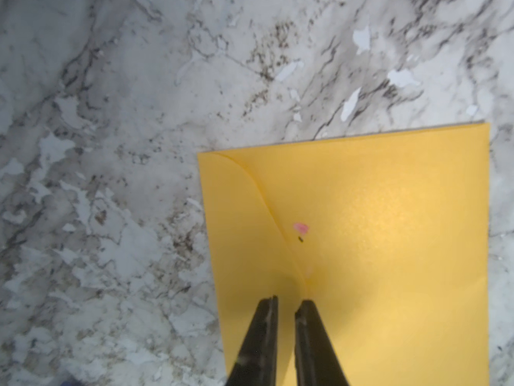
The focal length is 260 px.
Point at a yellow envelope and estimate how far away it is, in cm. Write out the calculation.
Position in the image: (370, 247)
Opposite edges: (211, 256), (487, 256)
Size in pixels = 487 − 211 = 276 px
Actual size ≈ 10.7 cm
Depth = focal length × actual size / size in pixels = 260 × 10.7 / 276 = 10.1 cm
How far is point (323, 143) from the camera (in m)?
0.095
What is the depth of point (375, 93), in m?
0.094
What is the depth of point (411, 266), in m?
0.099
